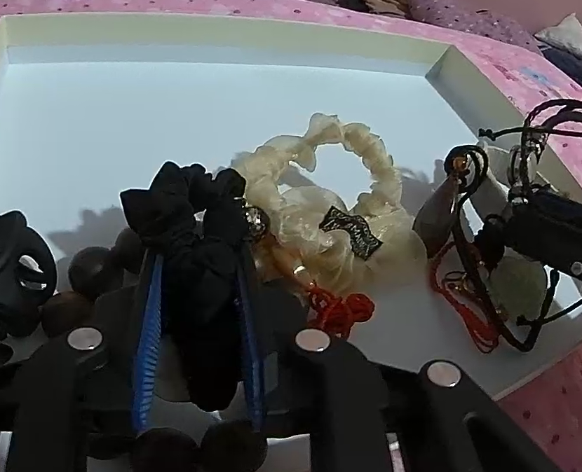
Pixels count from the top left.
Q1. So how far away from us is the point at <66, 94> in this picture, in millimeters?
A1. Depth: 202 millimeters.

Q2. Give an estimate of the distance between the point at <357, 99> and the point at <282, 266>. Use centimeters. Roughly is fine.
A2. That's roughly 16 centimeters.

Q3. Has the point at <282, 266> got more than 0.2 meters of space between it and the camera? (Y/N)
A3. N.

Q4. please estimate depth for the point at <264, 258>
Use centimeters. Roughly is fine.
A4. Looks like 16 centimeters.

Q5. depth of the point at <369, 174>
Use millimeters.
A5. Roughly 227 millimeters from the viewpoint.

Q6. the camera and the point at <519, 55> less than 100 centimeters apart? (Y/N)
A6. Y.

